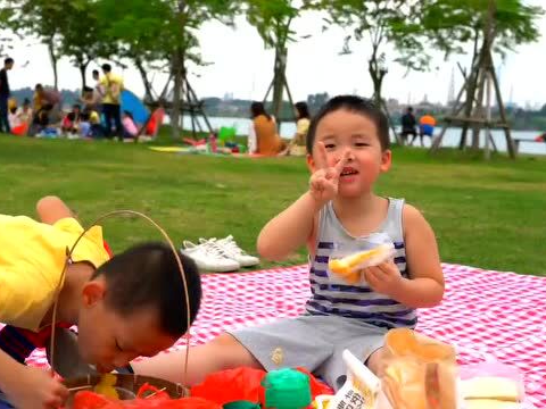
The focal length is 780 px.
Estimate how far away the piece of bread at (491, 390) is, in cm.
209.0
